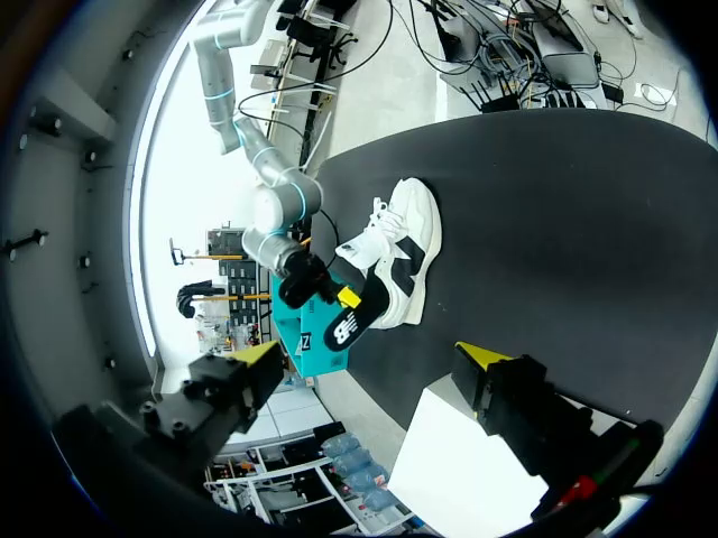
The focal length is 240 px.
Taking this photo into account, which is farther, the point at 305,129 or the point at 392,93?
the point at 305,129

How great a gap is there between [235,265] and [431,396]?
297.6 cm

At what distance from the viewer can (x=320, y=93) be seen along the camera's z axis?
9.857ft

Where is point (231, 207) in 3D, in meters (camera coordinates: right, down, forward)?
(-1.811, -0.758, 2.799)

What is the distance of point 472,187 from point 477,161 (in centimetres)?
4.6

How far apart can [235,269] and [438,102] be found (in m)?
2.81

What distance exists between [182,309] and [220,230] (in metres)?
1.08

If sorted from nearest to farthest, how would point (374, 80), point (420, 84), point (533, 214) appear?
point (533, 214) < point (420, 84) < point (374, 80)

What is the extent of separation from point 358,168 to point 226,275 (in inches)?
110.43

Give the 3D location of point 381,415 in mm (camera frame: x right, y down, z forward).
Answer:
(159, 1385, 1831)

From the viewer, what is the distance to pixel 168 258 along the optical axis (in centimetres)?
244.7

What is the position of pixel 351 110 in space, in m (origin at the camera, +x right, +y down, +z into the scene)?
(-0.141, -1.682, 2.205)

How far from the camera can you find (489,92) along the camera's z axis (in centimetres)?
81.2

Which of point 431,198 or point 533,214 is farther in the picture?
point 431,198

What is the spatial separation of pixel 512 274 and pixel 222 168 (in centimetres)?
339.6

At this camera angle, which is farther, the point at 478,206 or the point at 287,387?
the point at 287,387

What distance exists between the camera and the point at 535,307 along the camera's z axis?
263 millimetres

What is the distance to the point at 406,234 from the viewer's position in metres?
0.41

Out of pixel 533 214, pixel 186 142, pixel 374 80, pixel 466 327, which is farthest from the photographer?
pixel 186 142

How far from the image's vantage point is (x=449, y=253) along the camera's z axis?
39.6 cm

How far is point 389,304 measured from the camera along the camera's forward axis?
0.42 m

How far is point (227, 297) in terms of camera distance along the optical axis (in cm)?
251.2

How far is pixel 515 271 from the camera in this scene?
29.2 cm
